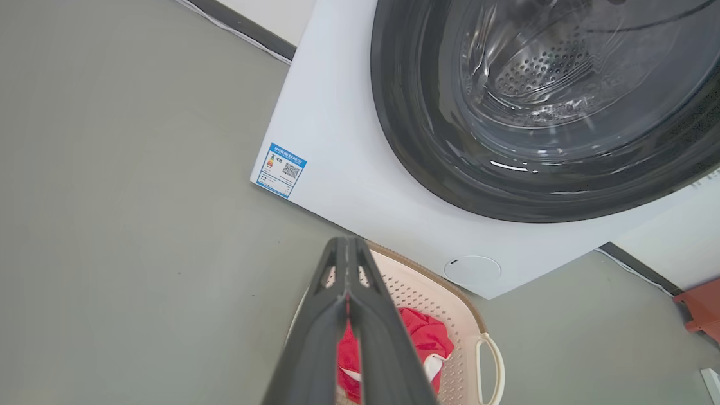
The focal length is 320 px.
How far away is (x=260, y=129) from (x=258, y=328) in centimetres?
44.5

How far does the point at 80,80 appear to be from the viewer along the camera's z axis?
0.58m

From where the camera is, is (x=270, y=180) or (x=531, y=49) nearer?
(x=531, y=49)

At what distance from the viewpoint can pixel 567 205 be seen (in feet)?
1.55

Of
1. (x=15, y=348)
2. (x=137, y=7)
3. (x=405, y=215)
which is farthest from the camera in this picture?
(x=137, y=7)

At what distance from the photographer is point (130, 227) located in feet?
1.56

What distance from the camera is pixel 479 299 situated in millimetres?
727

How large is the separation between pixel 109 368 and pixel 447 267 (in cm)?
58.2

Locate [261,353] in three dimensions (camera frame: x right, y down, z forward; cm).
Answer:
(-14.5, 22.3, 45.7)

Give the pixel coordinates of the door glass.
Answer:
(513,166)

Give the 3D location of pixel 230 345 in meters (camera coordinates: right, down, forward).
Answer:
(-0.187, 0.206, 0.445)

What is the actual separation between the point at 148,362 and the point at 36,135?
42.8 centimetres

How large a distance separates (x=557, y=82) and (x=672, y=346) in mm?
1167

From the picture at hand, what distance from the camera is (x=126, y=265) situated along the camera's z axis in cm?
44.2

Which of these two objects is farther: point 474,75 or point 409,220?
point 409,220

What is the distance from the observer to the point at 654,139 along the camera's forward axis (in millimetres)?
402

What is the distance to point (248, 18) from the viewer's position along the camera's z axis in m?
0.88

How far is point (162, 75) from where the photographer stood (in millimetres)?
688
